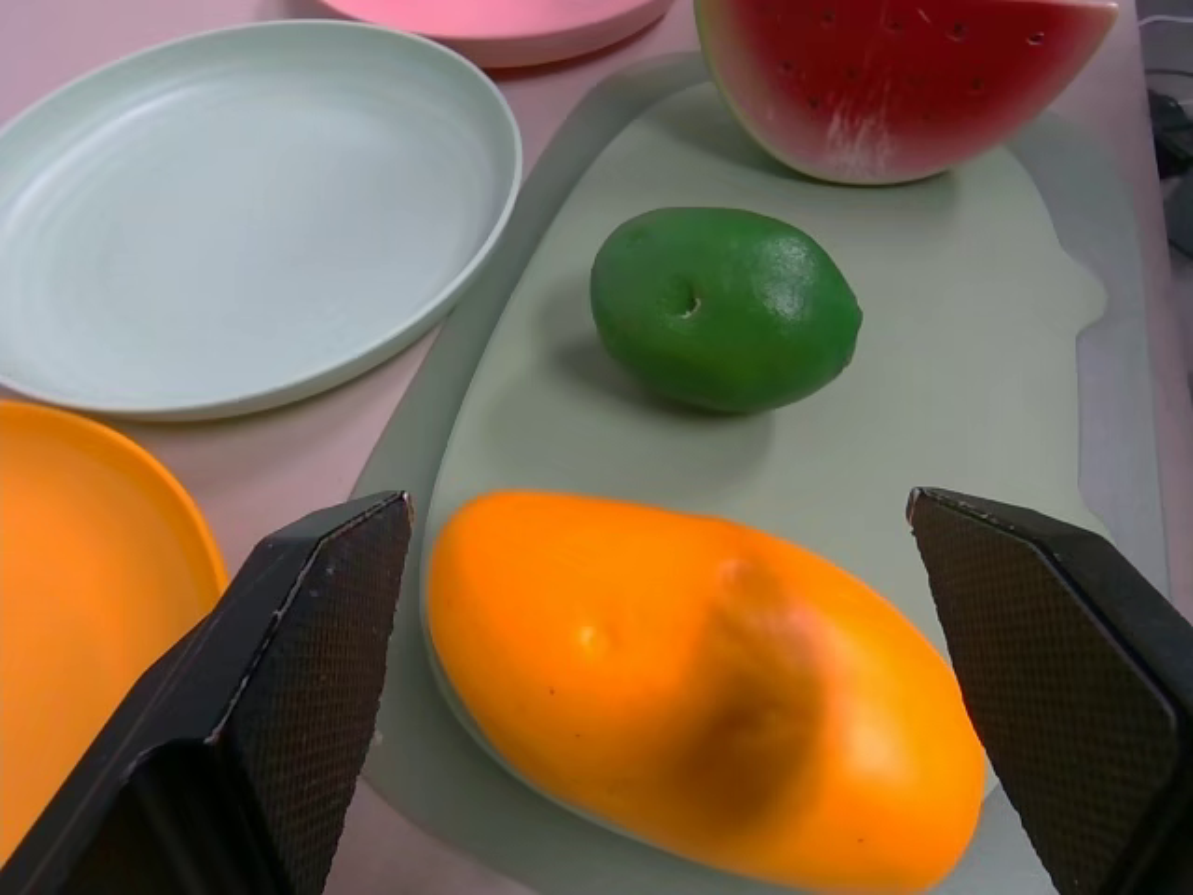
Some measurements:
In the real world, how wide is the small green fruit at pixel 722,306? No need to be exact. approx. 62 millimeters
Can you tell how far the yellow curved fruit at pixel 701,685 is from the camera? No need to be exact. approx. 111 millimeters
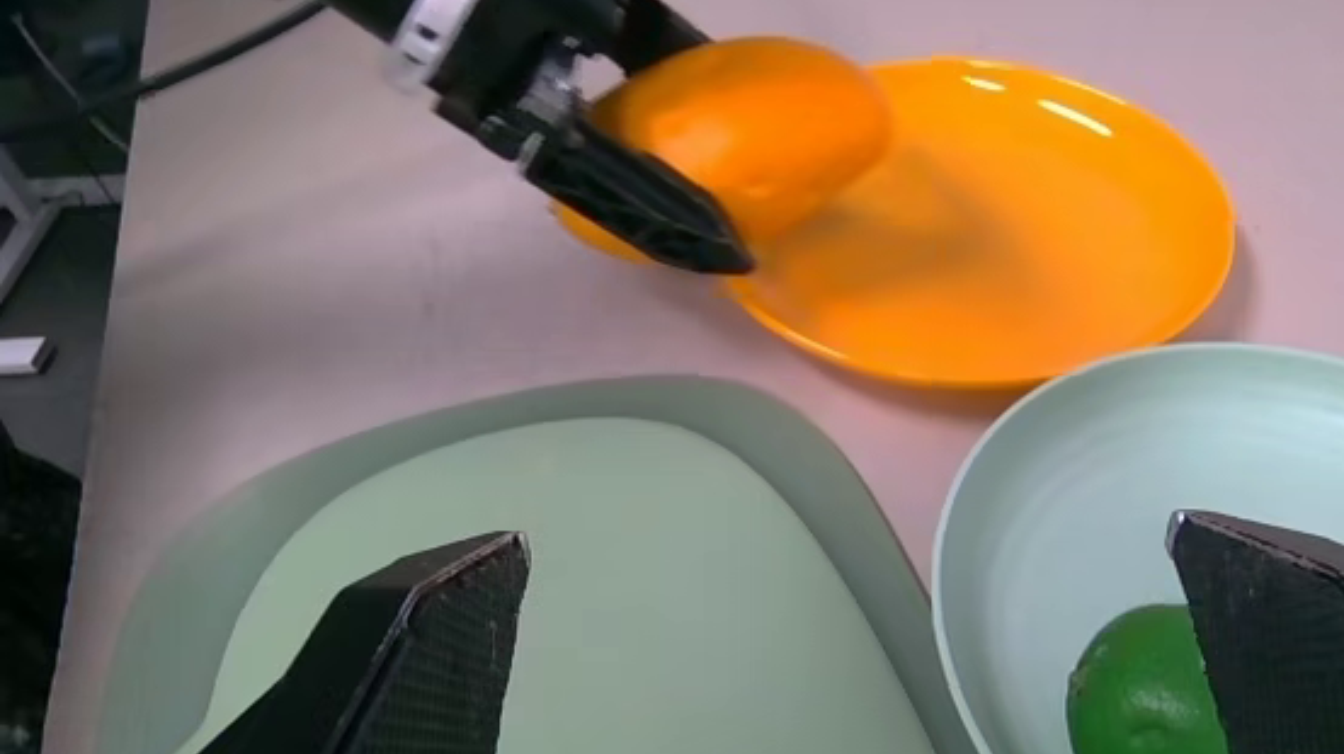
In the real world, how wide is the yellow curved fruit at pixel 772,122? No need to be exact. approx. 64 millimeters
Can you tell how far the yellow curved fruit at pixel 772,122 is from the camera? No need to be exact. approx. 276 millimeters
